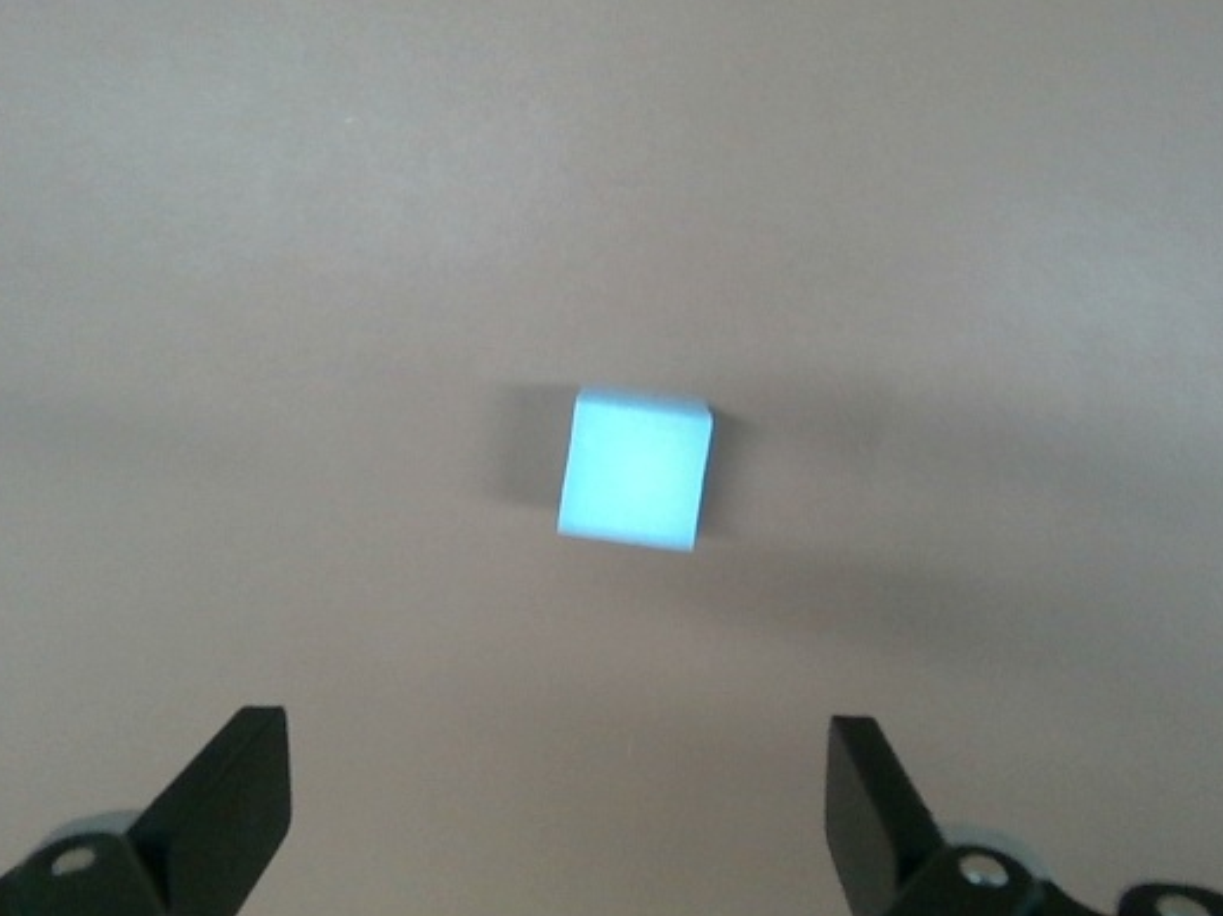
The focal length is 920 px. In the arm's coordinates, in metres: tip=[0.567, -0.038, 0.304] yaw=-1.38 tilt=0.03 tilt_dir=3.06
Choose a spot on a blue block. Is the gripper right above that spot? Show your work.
Blue block: at (633, 473)
Spot straight below the gripper: (598, 501)
Gap right in the image ≈ 0.016 m
Gap up in the image ≈ 0.012 m
Image right, in the arm's axes = (cos(yaw), sin(yaw)) = (cos(-1.38), sin(-1.38)) = (0.190, -0.982)
Image up, in the arm's axes = (-sin(yaw), cos(yaw)) = (0.982, 0.190)
Move = gap right × image right + gap up × image up = 0.016 × (0.190, -0.982) + 0.012 × (0.982, 0.190) = (0.015, -0.013) m
Goal = tip + move = (0.567, -0.038) + (0.015, -0.013) = (0.582, -0.051) m
Distance to move = √(0.015² + (-0.013)²) = 0.01985 m
Lined up (within 0.02 m)? 0.01985 < 0.02, so yes
